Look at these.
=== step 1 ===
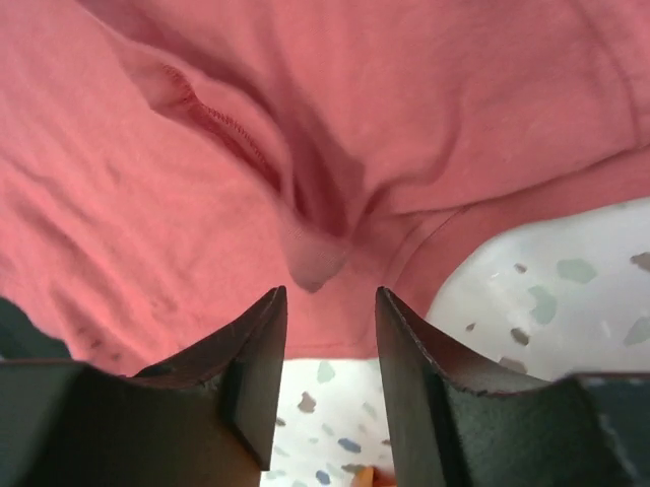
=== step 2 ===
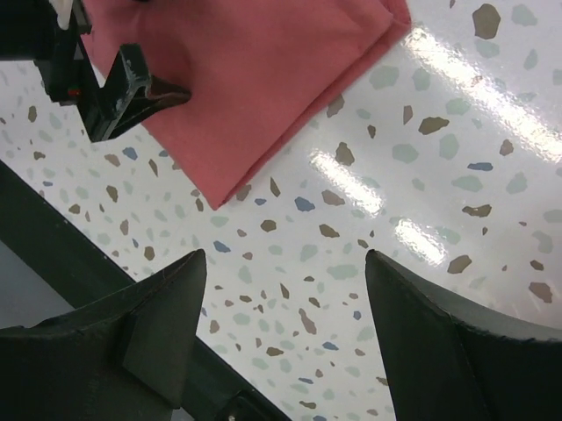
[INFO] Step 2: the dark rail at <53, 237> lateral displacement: left by 11.7 in
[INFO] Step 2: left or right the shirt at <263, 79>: left
